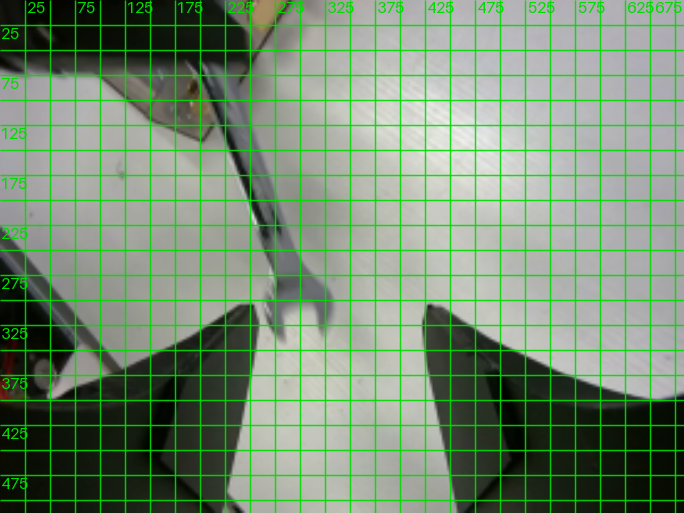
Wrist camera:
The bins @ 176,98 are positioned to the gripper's left.
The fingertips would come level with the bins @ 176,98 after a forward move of 21 centimetres.
